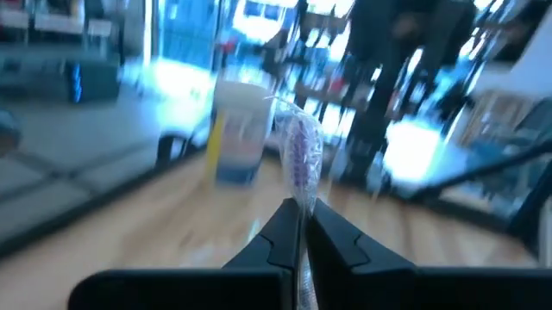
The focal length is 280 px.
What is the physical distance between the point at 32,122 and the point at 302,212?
3.300 meters

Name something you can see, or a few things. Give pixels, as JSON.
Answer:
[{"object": "wrapped toothbrush", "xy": [299, 159]}]

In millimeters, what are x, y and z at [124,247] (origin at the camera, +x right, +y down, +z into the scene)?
(-202, 119, 366)

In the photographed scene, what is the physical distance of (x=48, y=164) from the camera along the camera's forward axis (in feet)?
6.420

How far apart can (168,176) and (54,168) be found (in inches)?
76.38

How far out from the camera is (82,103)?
3.085 metres

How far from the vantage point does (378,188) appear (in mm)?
649

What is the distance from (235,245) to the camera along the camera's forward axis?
1.346ft

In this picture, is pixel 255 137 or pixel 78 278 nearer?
pixel 78 278

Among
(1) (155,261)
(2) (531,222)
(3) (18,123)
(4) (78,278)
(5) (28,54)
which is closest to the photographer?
(4) (78,278)

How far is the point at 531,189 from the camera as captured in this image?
22.21 inches

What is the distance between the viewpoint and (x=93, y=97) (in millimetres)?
3141

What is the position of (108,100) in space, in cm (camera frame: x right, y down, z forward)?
(-201.1, -68.1, 328.8)

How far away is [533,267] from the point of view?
50.6 centimetres

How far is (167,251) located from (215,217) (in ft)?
0.336

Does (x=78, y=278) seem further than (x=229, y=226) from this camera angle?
No

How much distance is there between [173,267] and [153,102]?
3.763 meters

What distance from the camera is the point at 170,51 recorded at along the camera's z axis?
451.3 cm
